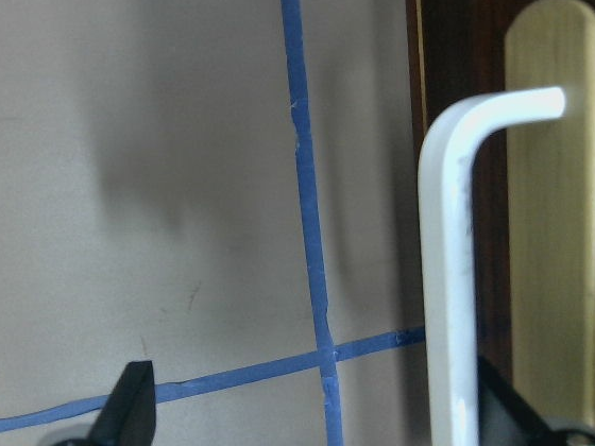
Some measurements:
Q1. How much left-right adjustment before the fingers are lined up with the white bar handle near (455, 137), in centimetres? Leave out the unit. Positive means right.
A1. +4.1

